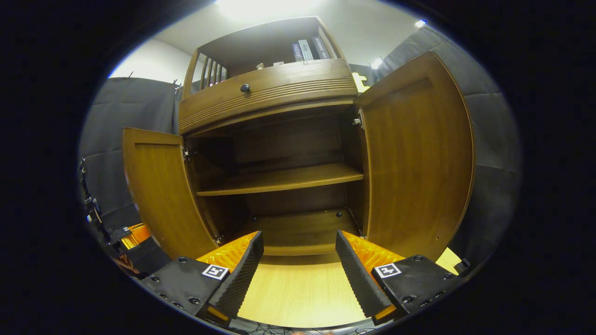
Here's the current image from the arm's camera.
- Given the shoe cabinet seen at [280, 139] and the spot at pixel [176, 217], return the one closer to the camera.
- The spot at pixel [176, 217] is in front.
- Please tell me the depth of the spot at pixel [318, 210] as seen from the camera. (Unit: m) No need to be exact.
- About 0.62 m from the camera.
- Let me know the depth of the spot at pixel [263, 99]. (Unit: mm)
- The depth is 274 mm.
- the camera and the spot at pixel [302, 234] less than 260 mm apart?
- Nope.
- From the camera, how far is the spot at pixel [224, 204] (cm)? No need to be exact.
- That's 50 cm.
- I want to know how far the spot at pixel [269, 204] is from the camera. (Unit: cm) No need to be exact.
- Looks like 63 cm.
